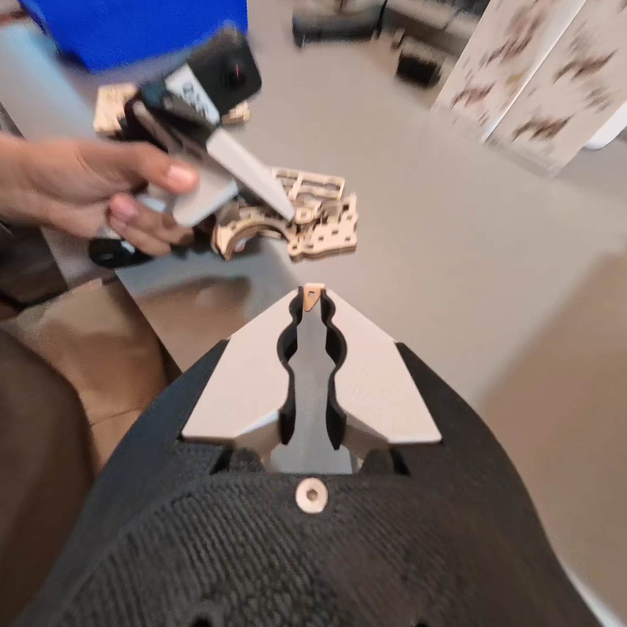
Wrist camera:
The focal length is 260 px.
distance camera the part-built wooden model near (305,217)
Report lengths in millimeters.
152
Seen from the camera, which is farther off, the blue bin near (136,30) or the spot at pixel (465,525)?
blue bin near (136,30)
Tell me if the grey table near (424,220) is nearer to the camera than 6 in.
no
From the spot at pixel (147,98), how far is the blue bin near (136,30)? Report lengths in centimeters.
36.7
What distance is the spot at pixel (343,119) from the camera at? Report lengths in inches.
13.5
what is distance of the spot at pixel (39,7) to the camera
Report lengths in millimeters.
308
